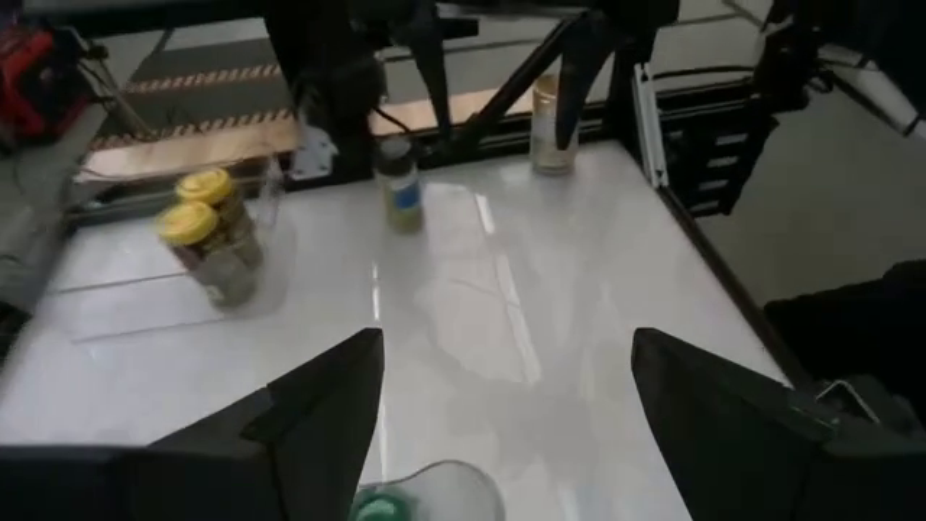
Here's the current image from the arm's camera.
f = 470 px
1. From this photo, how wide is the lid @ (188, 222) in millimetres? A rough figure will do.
My estimate is 50 millimeters.
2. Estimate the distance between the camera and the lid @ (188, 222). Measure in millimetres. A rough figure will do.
Around 416 millimeters.
